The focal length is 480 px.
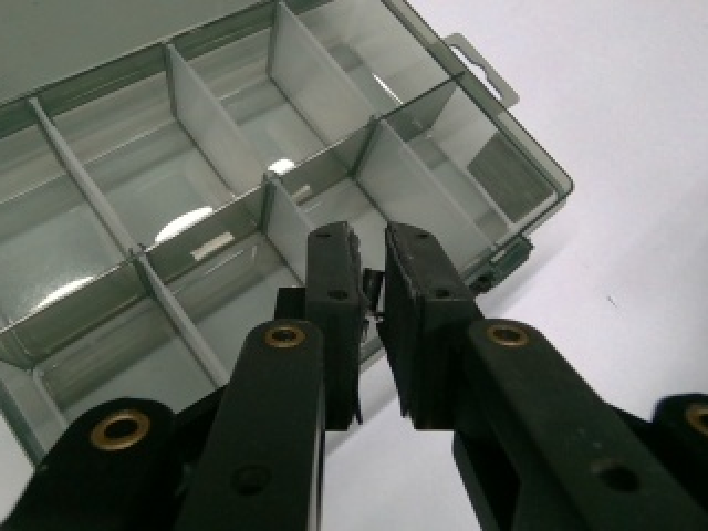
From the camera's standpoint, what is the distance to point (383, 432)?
17.6cm

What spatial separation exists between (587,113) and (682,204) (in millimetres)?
69

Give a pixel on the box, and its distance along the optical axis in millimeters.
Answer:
[142,209], 182 millimeters

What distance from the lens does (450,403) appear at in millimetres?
81

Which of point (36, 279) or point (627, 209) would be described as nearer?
point (36, 279)

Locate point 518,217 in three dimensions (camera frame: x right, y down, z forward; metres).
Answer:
(0.073, -0.021, 0.216)

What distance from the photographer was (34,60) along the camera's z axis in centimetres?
17.5

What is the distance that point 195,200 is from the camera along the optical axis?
189 mm

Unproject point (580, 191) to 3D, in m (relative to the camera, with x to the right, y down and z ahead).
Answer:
(0.113, -0.037, 0.244)

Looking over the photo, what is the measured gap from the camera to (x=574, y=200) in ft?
0.790

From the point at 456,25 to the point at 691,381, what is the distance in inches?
8.36

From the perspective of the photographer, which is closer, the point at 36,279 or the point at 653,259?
the point at 36,279

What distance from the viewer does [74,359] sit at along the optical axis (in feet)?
0.516

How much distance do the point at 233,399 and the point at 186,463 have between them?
13 mm

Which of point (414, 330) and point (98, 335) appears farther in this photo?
point (98, 335)

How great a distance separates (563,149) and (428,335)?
21.0cm

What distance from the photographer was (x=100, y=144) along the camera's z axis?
18.6 centimetres

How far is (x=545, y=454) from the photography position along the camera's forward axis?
53 millimetres
